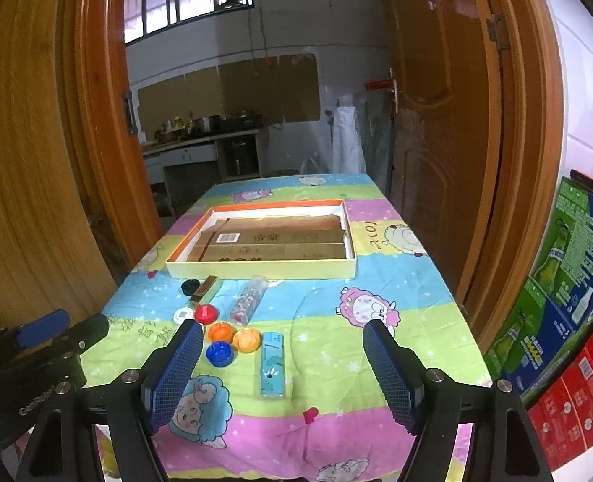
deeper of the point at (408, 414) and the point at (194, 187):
The point at (194, 187).
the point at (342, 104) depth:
7.0 ft.
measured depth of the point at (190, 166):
6.6 ft.
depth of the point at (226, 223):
1.9 ft.
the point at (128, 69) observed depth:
6.1 ft.
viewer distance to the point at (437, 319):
0.9 ft.
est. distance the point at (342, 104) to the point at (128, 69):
7.4 ft.
